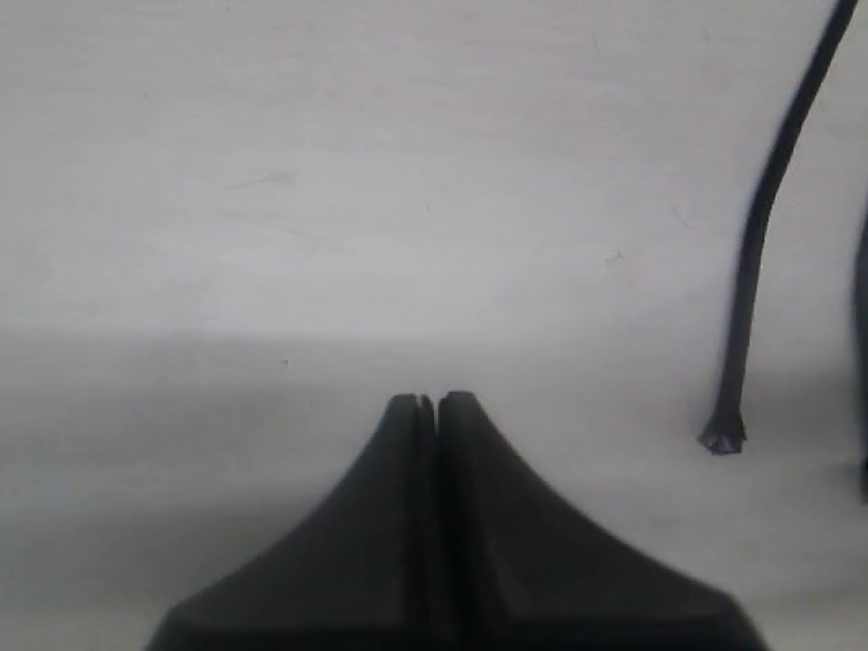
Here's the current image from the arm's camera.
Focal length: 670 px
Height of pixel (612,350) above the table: 0.0 cm.
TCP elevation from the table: 12.5 cm.
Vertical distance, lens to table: 24.1 cm.
